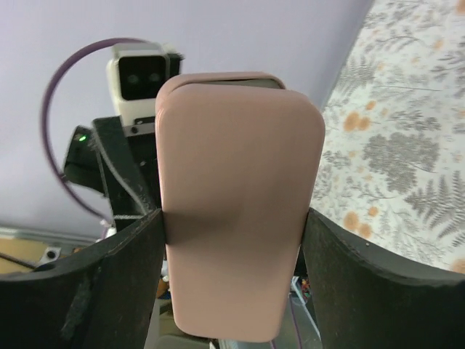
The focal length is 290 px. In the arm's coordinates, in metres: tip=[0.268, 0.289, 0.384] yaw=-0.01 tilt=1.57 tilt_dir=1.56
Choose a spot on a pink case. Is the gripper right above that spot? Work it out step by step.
Pink case: pixel (235, 211)
Spot straight below the gripper: right of the image
Error right in the image ≈ 0.016 m (as if seen from straight overhead; perspective puts the point's pixel left of the landing spot)
Error up in the image ≈ -0.009 m
Image right, in the arm's axes = (cos(yaw), sin(yaw)) = (cos(-0.01), sin(-0.01)) = (1.000, -0.010)
Image up, in the arm's axes = (-sin(yaw), cos(yaw)) = (0.010, 1.000)
Move = error right × image right + error up × image up = 0.016 × (1.000, -0.010) + (-0.009) × (0.010, 1.000) = (0.016, -0.009) m
New position = tip + move = (0.268, 0.289) + (0.016, -0.009) = (0.284, 0.280) m
Distance to move = √(0.016² + (-0.009)²) = 0.018 m
Lined up (within 0.02 m)? 0.018 < 0.02, so yes
